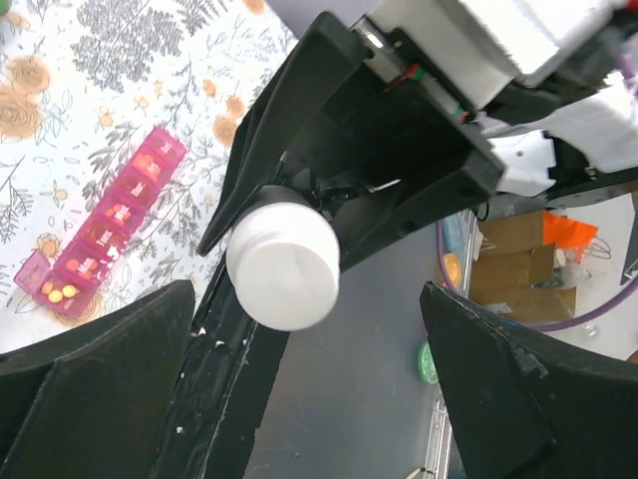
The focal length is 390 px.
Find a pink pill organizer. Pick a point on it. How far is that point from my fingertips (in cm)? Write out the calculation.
Where the fingertips would meet: at (307, 290), depth ~ 14.9 cm
Pink pill organizer: at (65, 286), depth ~ 32.8 cm
Ahead = object depth - fingertip depth = 32.8 - 14.9 = 17.9 cm
Right of the fingertips ~ -20.7 cm
Down from the fingertips ~ 1.9 cm
Total distance = sqrt(ahead**2 + right**2 + down**2) = sqrt(17.9**2 + (-20.7)**2 + 1.9**2) = 27.4 cm
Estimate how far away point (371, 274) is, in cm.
65.0
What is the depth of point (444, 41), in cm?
14.2
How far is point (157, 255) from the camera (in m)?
0.400
